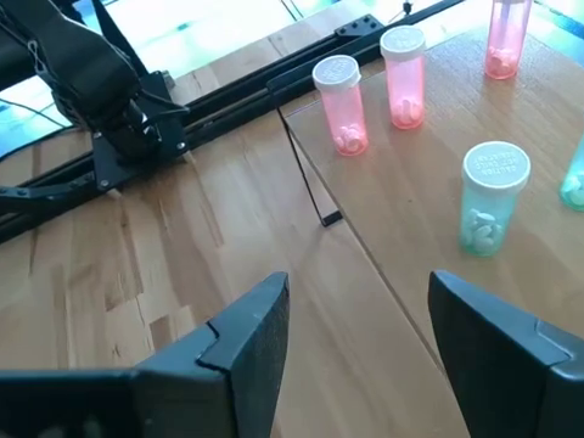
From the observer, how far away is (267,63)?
613 millimetres

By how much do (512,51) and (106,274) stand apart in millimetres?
451

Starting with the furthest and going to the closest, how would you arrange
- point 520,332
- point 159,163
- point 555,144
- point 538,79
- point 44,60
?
1. point 159,163
2. point 44,60
3. point 538,79
4. point 555,144
5. point 520,332

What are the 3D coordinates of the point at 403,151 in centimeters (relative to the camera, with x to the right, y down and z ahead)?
(7.4, -4.5, 25.6)

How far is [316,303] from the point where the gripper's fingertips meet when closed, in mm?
271

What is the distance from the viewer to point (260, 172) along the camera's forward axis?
48.8 centimetres

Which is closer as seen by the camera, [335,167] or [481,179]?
[481,179]

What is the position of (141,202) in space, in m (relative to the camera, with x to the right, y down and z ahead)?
(-0.188, -0.021, 0.514)

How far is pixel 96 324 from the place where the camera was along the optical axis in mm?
428

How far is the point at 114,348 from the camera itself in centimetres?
40.5

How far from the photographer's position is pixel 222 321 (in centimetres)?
7.5

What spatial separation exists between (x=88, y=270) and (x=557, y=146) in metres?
0.478

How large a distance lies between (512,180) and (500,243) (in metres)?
0.055

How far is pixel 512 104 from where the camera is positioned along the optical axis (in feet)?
0.829

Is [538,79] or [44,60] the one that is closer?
[538,79]

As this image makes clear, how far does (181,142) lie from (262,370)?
0.483 metres

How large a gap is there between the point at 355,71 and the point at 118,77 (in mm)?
334

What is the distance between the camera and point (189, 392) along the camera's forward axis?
44 mm

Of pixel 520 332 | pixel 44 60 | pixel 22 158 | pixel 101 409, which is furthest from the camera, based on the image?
pixel 22 158

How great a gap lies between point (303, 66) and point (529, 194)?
41.7cm

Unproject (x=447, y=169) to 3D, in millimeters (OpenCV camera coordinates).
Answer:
(97, -31, 238)

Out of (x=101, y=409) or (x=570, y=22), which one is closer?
(x=101, y=409)

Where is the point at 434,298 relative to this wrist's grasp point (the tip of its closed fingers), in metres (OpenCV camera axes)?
(0.017, 0.002, -0.009)

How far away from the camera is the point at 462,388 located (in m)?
0.084

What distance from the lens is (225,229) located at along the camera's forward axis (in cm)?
45.2

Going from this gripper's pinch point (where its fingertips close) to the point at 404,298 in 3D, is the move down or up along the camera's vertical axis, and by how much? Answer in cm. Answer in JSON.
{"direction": "down", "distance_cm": 2.3}

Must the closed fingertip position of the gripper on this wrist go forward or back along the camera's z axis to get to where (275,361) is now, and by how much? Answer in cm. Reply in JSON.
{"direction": "back", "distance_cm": 2.2}
